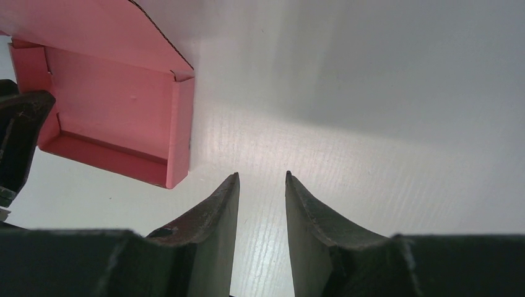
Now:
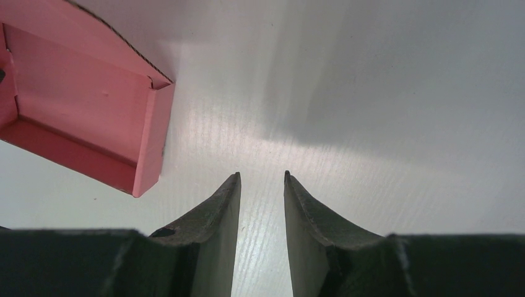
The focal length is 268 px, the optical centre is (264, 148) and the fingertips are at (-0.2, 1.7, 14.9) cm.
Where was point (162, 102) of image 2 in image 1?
[185, 96]
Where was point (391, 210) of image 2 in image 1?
[381, 196]
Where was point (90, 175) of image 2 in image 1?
[127, 175]
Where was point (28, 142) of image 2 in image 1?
[71, 152]
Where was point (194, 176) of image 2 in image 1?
[218, 170]
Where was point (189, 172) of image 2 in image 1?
[213, 167]
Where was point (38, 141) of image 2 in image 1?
[79, 151]
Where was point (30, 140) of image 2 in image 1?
[72, 151]
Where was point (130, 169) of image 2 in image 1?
[162, 166]
